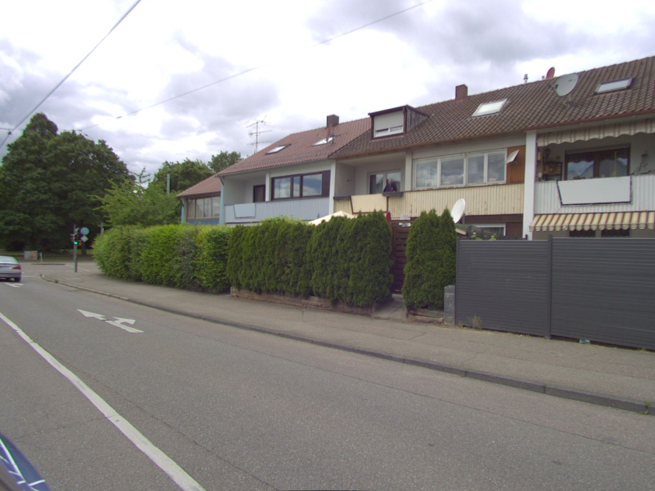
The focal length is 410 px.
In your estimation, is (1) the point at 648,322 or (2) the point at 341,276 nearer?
(1) the point at 648,322

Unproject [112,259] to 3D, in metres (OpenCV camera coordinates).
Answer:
(-12.34, 0.77, 23.49)

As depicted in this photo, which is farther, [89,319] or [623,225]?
[623,225]

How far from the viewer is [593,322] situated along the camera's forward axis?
719 cm

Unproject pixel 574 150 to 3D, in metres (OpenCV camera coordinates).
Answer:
(9.11, -3.42, 15.07)

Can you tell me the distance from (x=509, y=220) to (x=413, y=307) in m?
7.34

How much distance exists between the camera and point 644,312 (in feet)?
22.2

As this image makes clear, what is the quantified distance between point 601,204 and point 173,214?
108ft

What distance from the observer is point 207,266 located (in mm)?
15440

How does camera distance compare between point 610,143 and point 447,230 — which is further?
point 610,143

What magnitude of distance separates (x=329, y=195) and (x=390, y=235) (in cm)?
1000

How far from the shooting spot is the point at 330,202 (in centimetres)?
2006

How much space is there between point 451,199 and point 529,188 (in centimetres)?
291

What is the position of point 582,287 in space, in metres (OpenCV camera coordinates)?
(4.57, 0.74, 7.32)

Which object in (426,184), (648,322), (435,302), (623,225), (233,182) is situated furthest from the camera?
(233,182)

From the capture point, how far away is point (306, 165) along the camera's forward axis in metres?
21.3

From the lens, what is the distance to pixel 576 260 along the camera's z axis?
7403 millimetres

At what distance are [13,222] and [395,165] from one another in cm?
5204

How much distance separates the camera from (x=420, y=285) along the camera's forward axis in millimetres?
9445

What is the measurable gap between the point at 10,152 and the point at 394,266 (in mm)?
61472

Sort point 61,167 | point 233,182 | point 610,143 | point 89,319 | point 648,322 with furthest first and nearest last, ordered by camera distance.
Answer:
point 61,167 > point 233,182 > point 610,143 > point 89,319 > point 648,322

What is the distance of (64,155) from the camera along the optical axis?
5310 cm

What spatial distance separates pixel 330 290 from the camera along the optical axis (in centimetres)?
1105
